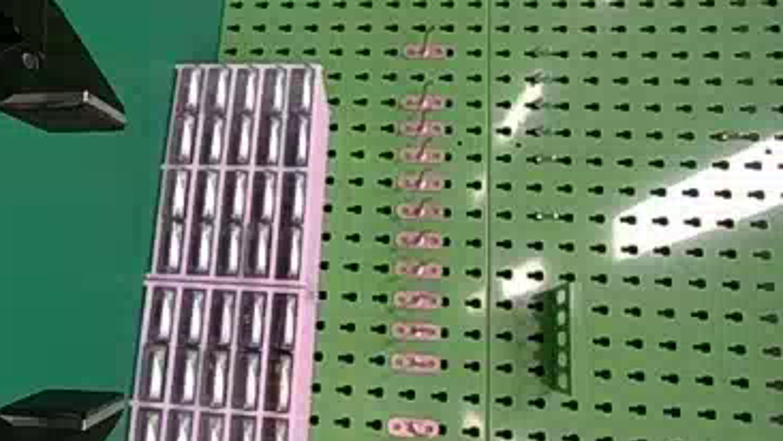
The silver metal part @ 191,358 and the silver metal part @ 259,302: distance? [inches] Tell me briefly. ~5 inches
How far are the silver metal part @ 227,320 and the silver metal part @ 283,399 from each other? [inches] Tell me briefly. Just about 5 inches.
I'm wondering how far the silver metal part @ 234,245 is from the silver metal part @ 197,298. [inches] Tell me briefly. Somewhere around 3 inches.
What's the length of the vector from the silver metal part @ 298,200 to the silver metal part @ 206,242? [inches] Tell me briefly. Looks like 5 inches.
